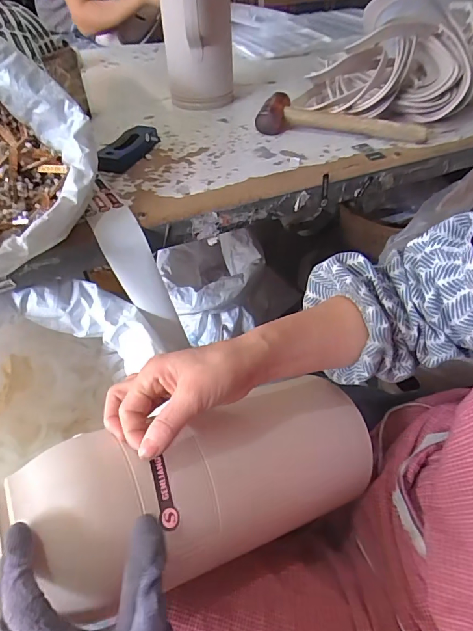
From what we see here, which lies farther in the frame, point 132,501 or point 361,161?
point 361,161

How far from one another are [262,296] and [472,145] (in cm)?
65.8

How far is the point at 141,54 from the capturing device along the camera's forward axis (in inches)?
47.65

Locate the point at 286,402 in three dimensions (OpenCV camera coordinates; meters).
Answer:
(0.047, 0.083, 0.386)

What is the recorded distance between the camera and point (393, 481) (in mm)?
390

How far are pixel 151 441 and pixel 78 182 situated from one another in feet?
1.21

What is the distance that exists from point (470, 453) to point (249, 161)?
0.55m

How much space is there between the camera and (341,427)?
1.295 ft

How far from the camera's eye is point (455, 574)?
0.943 ft

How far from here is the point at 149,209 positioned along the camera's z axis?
561mm

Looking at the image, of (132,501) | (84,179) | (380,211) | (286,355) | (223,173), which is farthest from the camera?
(380,211)

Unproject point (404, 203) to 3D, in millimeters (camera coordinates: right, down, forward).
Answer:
(544, -361, 1312)

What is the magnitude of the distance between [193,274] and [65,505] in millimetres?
1170

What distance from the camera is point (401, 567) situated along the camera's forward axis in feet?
1.14

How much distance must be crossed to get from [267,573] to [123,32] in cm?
167.9

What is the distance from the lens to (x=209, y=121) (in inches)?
31.89

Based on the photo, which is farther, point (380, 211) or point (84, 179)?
point (380, 211)

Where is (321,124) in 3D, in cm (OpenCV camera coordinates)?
(15.8, -35.3, 75.0)

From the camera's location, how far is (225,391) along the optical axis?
290 mm

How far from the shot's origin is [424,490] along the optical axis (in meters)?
0.37

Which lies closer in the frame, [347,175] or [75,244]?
[75,244]

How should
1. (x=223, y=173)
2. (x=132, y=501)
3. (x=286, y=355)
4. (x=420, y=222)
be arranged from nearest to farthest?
1. (x=132, y=501)
2. (x=286, y=355)
3. (x=223, y=173)
4. (x=420, y=222)

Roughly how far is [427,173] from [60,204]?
61.5 centimetres
